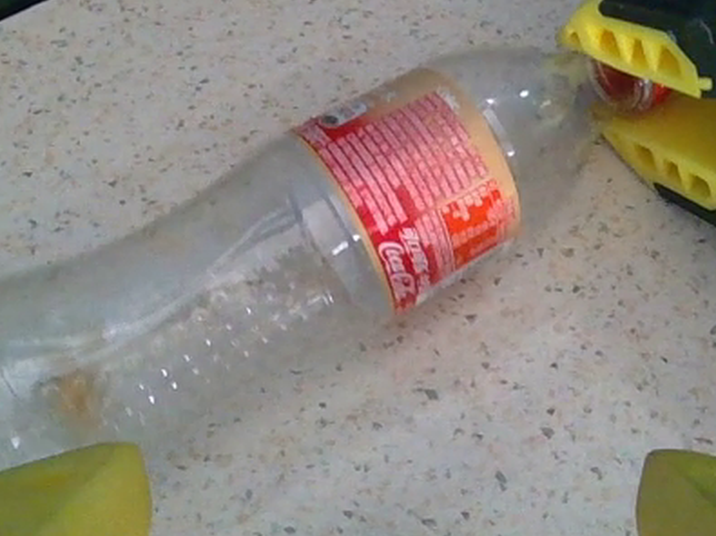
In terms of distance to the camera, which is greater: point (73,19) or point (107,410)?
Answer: point (73,19)
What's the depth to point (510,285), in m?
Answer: about 0.232m
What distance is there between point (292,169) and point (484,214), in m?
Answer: about 0.052m
